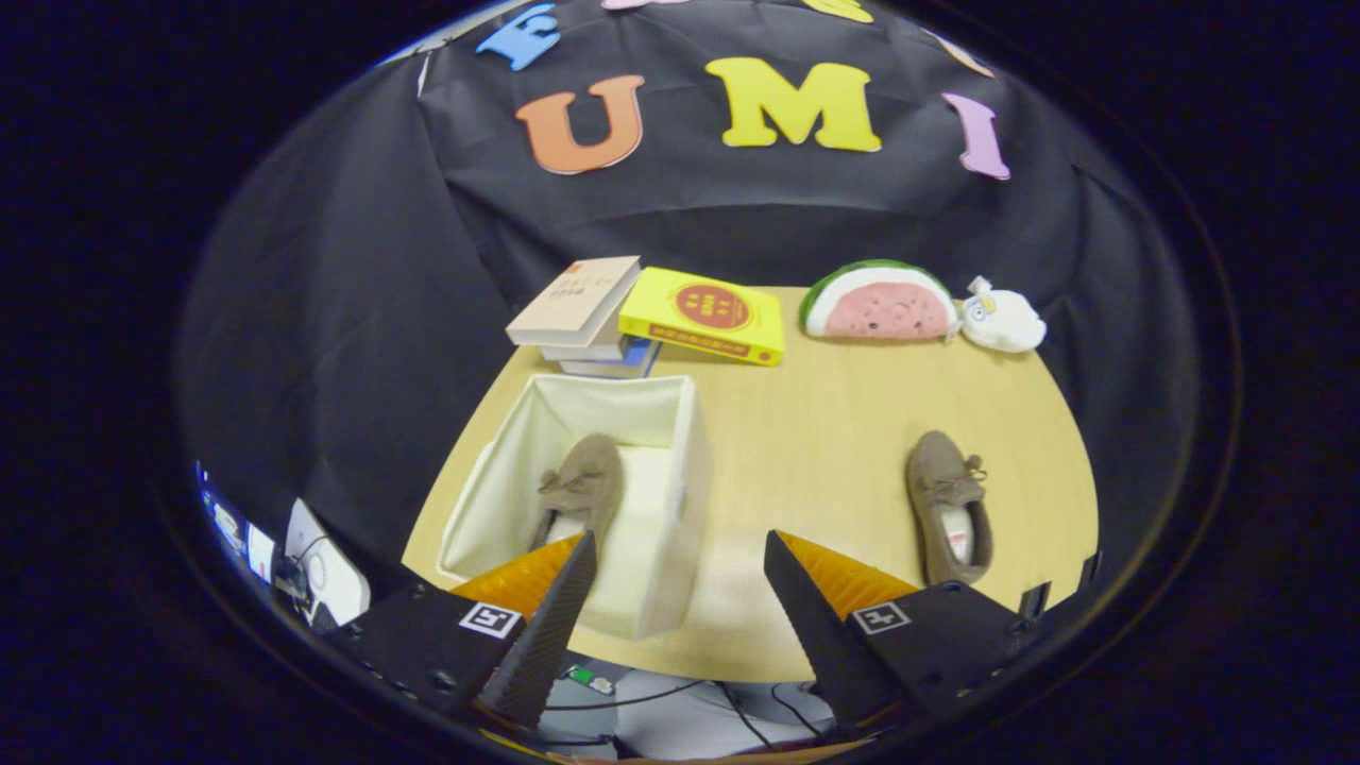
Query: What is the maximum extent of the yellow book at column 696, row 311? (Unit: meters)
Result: about 0.267 meters
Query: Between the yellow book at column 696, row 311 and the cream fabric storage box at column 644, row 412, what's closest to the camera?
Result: the cream fabric storage box
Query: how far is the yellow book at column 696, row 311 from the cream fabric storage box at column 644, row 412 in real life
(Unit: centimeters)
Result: about 25.6 centimeters
